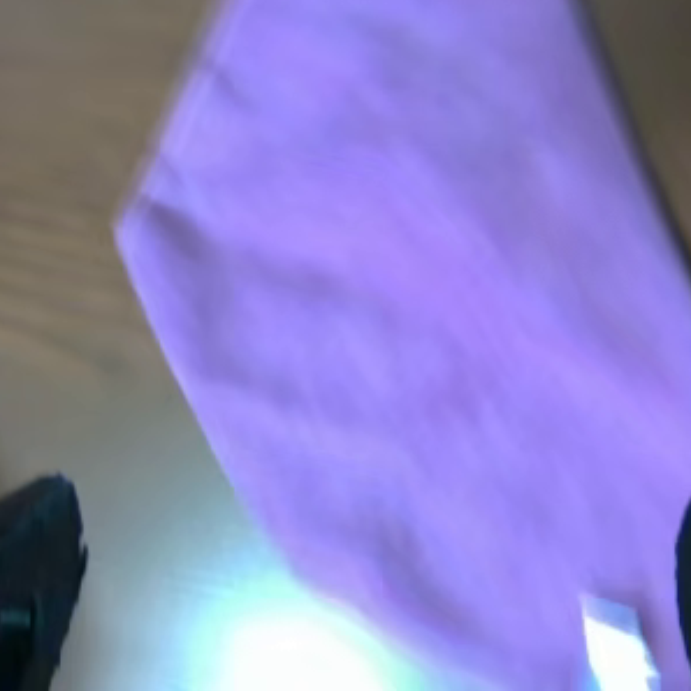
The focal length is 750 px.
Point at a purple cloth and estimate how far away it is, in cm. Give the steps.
Position in the image: (467, 390)
Edge pixels: (194, 408), (651, 192)
Apparent size = sqrt((651 - 194)**2 + (408 - 192)**2) = 505 px
True size ~ 21.0 cm
Distance = focal length * true size / apparent size = 750 * 21.0 / 505 = 31.2 cm
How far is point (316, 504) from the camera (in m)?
0.311
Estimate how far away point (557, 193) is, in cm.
30.0
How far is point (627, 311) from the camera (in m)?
0.290
